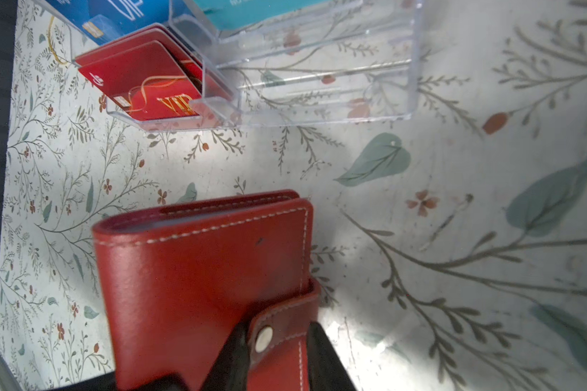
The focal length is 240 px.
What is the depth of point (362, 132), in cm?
11.7
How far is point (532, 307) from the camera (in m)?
0.09
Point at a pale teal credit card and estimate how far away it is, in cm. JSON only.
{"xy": [233, 9], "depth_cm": 11.2}
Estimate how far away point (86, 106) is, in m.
0.26
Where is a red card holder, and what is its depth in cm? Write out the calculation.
Position in the image: (203, 266)
Edges: (109, 325), (318, 299)
Apparent size = √((318 − 109)² + (325 − 299)²) = 211 px
True size ≈ 7.4 cm
Distance = focal length × true size / apparent size = 240 × 7.4 / 211 = 8.4 cm
